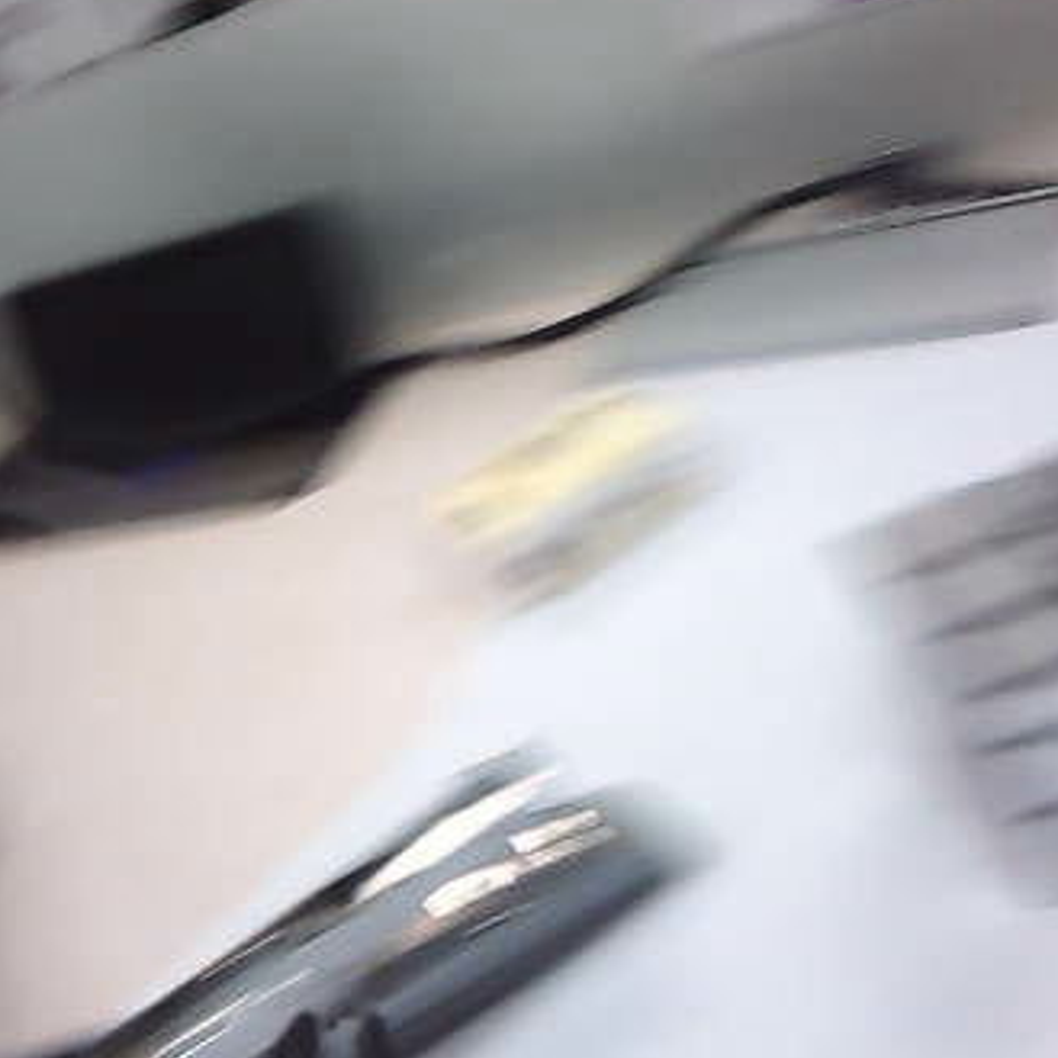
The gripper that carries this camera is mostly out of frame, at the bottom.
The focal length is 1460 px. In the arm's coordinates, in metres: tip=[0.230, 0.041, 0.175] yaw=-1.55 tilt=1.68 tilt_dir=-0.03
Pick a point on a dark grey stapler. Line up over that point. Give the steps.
Dark grey stapler: pixel (393, 921)
Going straight down, the gripper lands: below the image
Offset right in the image ≈ -0.064 m
Offset up in the image ≈ 0.168 m
Image right, in the arm's axes = (cos(yaw), sin(yaw)) = (cos(-1.55), sin(-1.55)) = (0.021, -1.000)
Image up, in the arm's axes = (-sin(yaw), cos(yaw)) = (1.000, 0.021)
Move = offset right × image right + offset up × image up = -0.064 × (0.021, -1.000) + 0.168 × (1.000, 0.021) = (0.167, 0.068) m
New position = tip + move = (0.230, 0.041) + (0.167, 0.068) = (0.397, 0.109) m
Length of the move = √(0.167² + 0.068²) = 0.180 m
Lined up already (within 0.02 m)? 0.180 ≥ 0.02, so no
